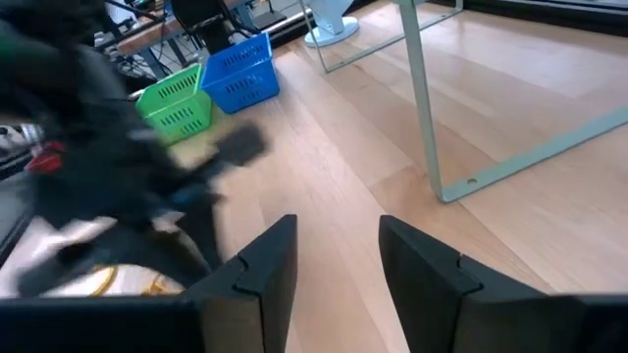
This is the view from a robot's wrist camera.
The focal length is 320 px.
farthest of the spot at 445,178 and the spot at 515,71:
the spot at 515,71
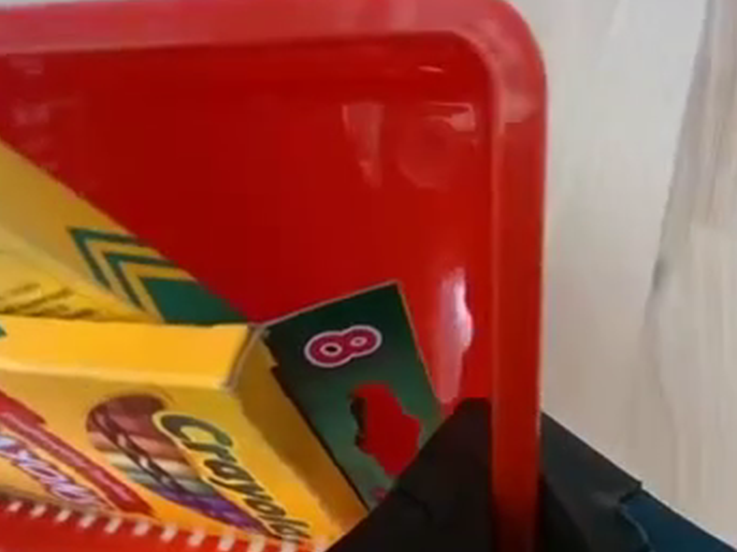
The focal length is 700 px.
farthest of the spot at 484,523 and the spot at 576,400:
the spot at 576,400
